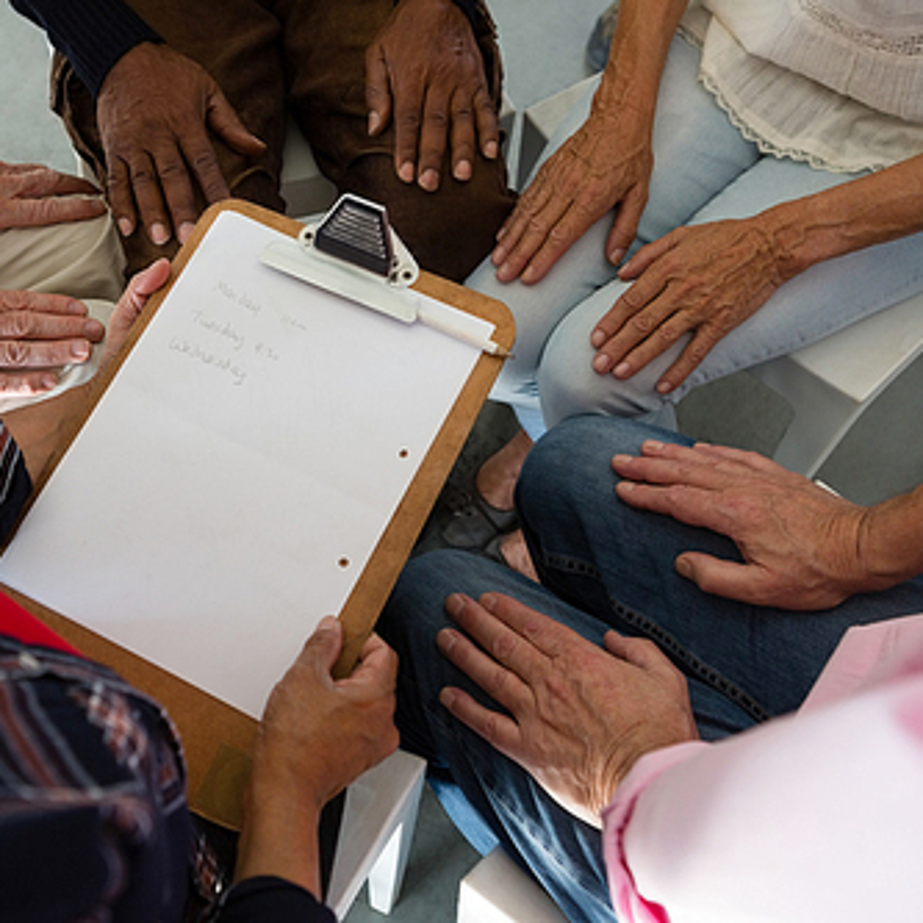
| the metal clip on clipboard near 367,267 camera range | 668 mm |
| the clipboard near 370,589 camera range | 596 mm |
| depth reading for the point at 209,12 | 888 mm |
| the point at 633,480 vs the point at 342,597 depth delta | 121 mm |
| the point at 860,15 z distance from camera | 773 mm |
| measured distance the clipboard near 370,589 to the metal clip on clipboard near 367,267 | 222 mm |
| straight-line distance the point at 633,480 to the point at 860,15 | 418 mm |
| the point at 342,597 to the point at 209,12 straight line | 585 mm |
